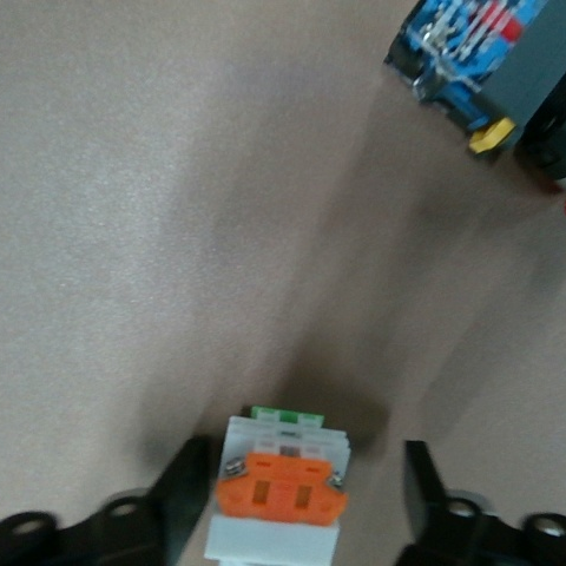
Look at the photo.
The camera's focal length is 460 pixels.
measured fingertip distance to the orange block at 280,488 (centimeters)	3.7
